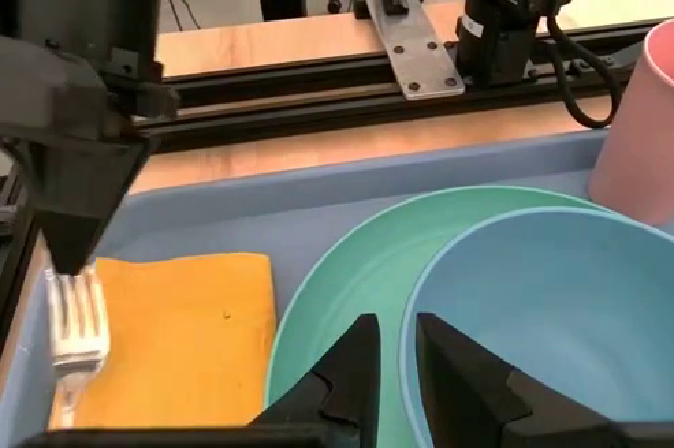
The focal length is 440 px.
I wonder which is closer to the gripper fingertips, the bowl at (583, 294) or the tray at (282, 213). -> bowl
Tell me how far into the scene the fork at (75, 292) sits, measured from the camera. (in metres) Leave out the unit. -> 0.221
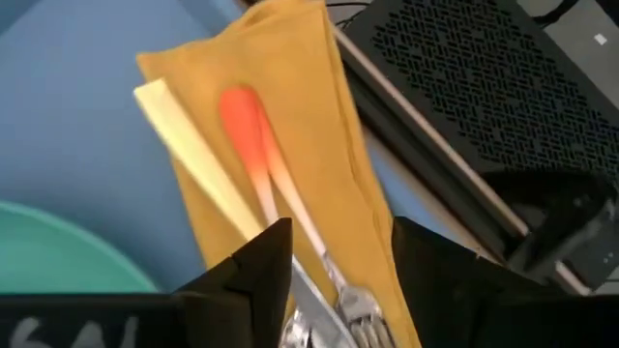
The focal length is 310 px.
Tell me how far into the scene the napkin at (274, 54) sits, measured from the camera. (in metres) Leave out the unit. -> 0.162
